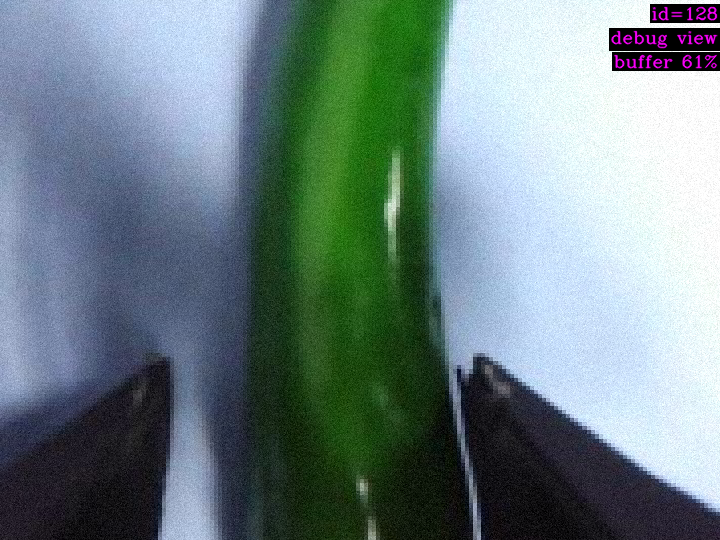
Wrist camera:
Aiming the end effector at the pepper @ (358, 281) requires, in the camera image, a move up.
